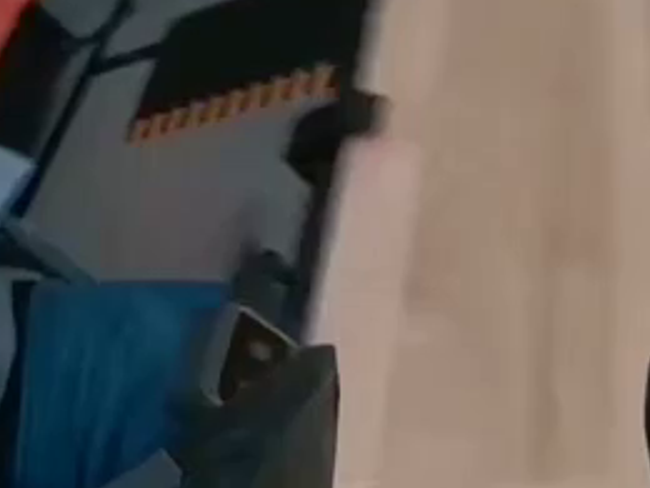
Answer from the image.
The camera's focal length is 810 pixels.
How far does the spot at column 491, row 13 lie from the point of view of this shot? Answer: 42.5 cm
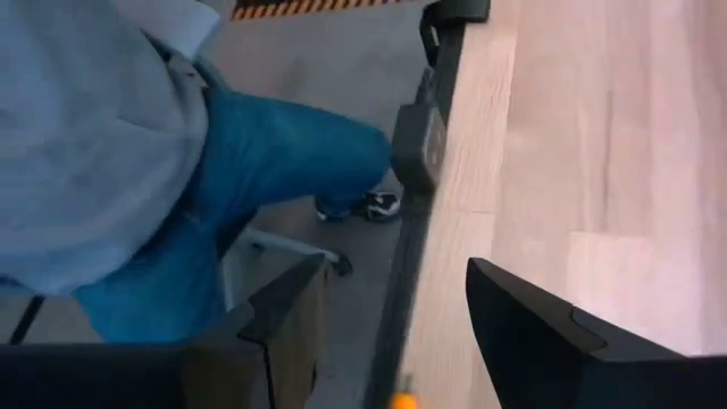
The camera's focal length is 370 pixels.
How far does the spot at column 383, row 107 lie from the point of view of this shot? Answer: 128.2 cm
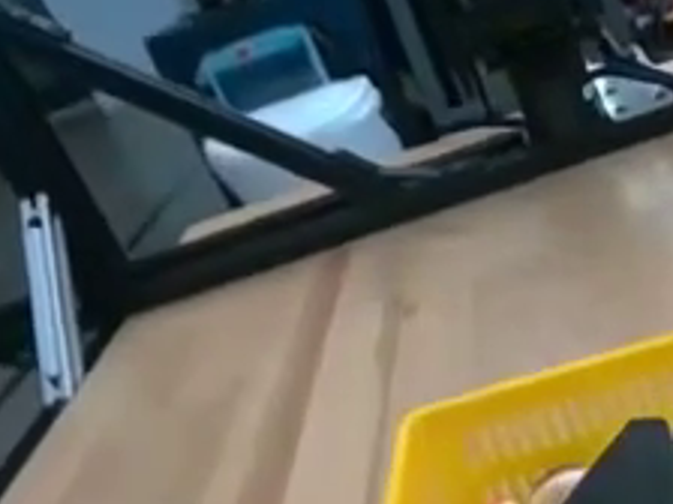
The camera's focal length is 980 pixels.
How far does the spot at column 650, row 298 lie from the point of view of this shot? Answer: 47.4 cm
